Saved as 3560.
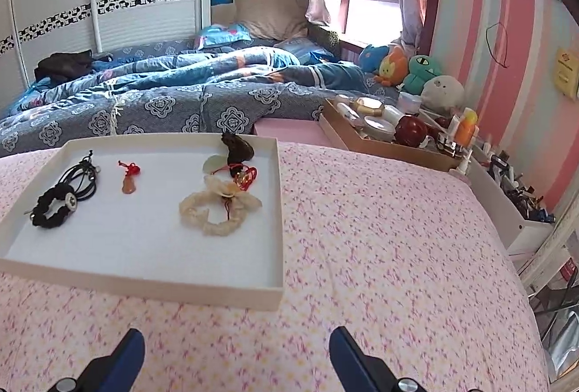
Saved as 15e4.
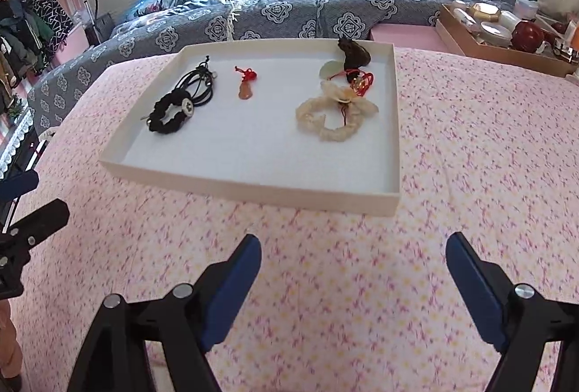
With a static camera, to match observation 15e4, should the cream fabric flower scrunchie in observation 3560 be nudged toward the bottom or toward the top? toward the top
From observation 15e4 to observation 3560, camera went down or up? up
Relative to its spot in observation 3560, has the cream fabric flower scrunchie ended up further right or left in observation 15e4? right
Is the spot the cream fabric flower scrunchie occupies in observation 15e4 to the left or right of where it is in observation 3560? right
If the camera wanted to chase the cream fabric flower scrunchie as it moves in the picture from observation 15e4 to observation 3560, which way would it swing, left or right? left
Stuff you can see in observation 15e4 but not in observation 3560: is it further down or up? down
